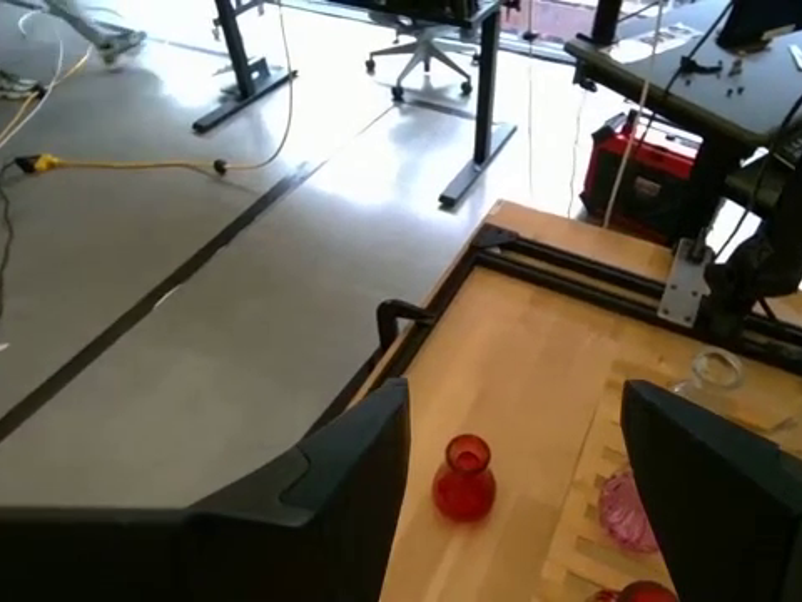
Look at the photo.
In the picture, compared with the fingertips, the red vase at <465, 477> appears lower.
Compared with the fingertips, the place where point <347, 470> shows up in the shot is lower.
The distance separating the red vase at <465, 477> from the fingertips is 0.429 m.
